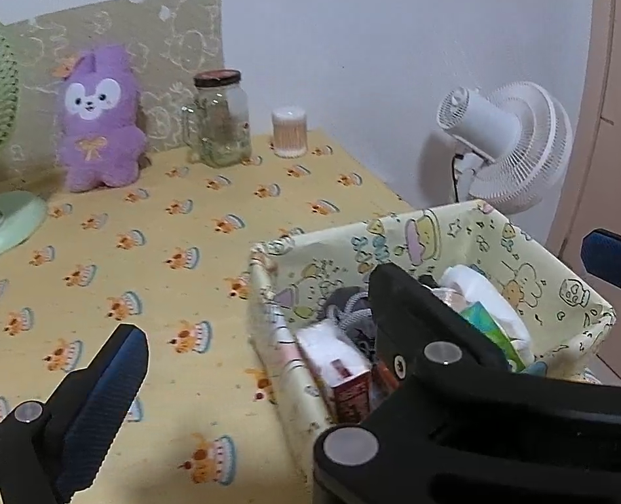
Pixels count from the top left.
From the camera, how far is the desk at pixel (169,286)?
Options: 11.6 cm | 20.8 cm | 37.2 cm
Answer:
37.2 cm
Report the point-to-point distance between the desk at pixel (169,286) and pixel (47,289).
Options: 3.2 cm | 14.0 cm | 6.6 cm
Answer:
14.0 cm
How far is pixel (47,289) from me, looking through this camera?
Options: 19.8 cm | 35.8 cm
Answer:
35.8 cm
Which object, pixel (133,346) or pixel (563,366), has more distance to the camera?
Options: pixel (563,366) | pixel (133,346)
Answer:
pixel (563,366)
Compare the depth of pixel (316,64) and pixel (217,148). Which is farther?
Options: pixel (217,148) | pixel (316,64)
Answer:
pixel (316,64)
Tell me which of pixel (48,335) and pixel (76,46) sits nearer to the lens.
Options: pixel (76,46) | pixel (48,335)
Answer:
pixel (48,335)
